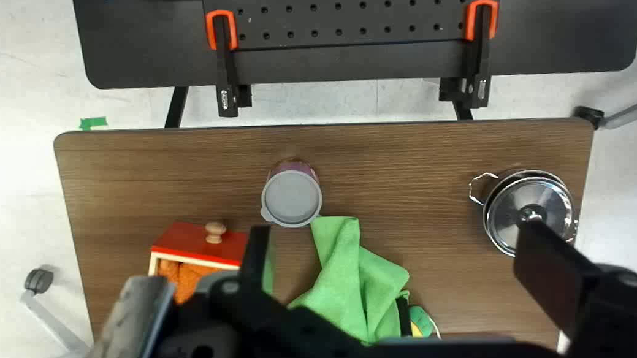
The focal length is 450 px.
[request] What's the depth to the spot at <87, 156>? Roughly is fine. Reply in plain English.
[reply] About 53 centimeters from the camera.
[request] Tell me the distance from the viewpoint to the spot at <108, 95>. Roughly is fine. Reply in plain English.
[reply] Somewhere near 120 centimeters.
[request] When you look at this photo, can you tell me which of the two, the spot at <154, 298> or the spot at <555, 53>, is positioned farther away from the camera that took it? Reply in plain English.
[reply] It's the spot at <555, 53>.
[request] How far into the scene is the spot at <340, 231>, counting from the camera? Roughly is fine. Reply in plain English.
[reply] Maybe 55 centimeters.
[request] So how far away from us is the spot at <541, 214> in this picture? Roughly is fine. Reply in plain English.
[reply] I'd say 54 centimeters.
[request] What's the distance to the spot at <247, 136> from the camera position? Roughly is fine. Reply in plain English.
[reply] Its depth is about 53 centimeters.
